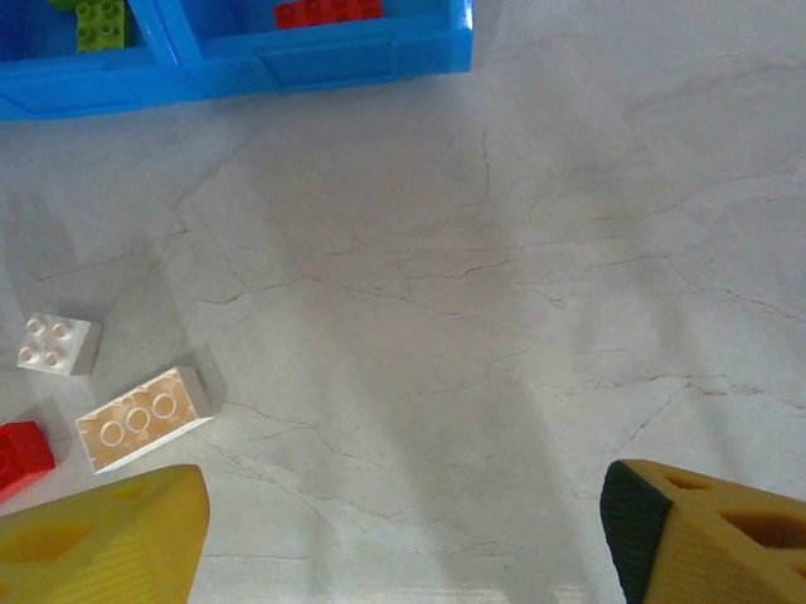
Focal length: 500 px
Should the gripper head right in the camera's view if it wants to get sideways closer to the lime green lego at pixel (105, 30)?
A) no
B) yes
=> A
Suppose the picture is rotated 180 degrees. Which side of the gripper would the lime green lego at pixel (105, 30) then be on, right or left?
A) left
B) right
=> B
